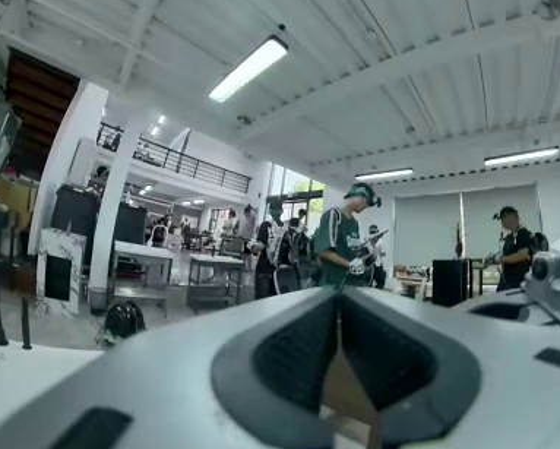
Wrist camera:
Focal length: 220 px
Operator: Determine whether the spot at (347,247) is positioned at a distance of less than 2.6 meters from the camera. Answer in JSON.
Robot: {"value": true}
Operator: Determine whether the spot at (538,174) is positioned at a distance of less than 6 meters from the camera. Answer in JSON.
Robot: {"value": true}
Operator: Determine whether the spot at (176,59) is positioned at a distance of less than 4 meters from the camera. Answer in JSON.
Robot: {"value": true}
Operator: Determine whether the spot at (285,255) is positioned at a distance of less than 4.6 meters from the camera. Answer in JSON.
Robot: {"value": true}
